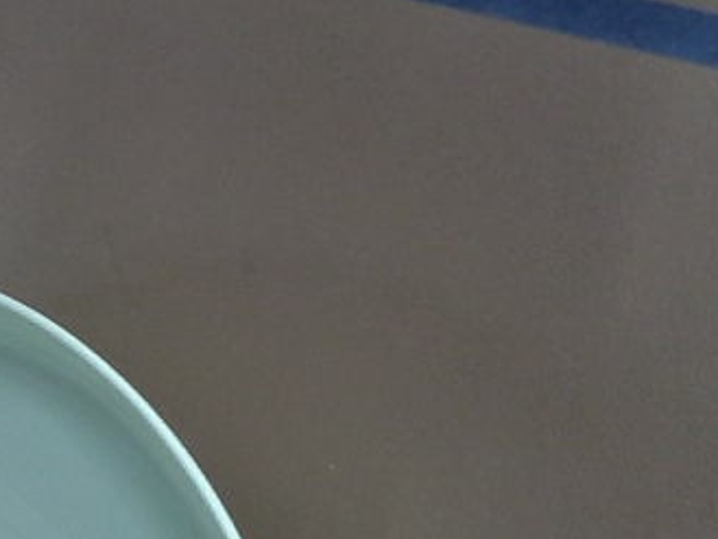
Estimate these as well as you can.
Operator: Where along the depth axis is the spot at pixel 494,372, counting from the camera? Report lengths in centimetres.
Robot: 19.7 centimetres
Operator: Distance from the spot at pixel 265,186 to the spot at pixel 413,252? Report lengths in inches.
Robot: 1.4 inches
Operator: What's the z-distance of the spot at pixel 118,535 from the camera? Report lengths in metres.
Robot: 0.198 metres
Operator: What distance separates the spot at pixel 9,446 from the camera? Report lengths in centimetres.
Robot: 20.3 centimetres
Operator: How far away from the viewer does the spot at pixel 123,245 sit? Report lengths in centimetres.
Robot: 21.9 centimetres
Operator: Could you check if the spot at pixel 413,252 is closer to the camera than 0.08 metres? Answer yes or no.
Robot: no
